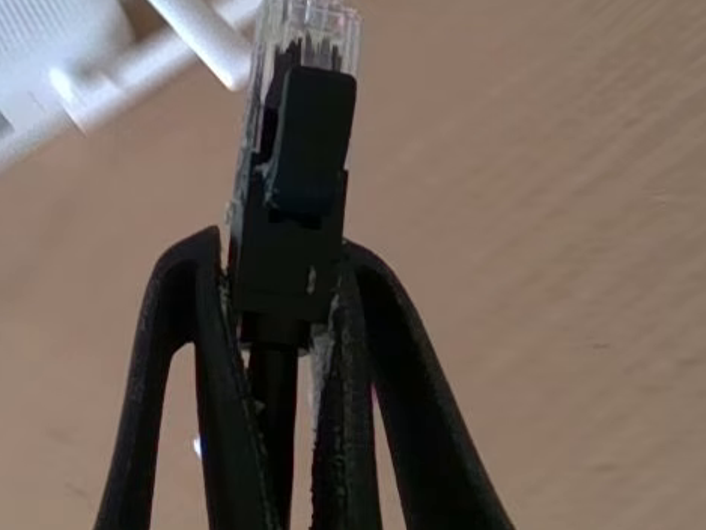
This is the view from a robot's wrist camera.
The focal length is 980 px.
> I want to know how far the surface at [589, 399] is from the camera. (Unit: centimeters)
34.4 cm
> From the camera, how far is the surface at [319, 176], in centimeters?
11.2 cm
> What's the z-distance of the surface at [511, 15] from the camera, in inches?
16.3 in
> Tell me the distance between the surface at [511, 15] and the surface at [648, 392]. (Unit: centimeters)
16.3 cm
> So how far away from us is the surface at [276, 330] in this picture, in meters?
0.110 m
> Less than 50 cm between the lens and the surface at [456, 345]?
yes
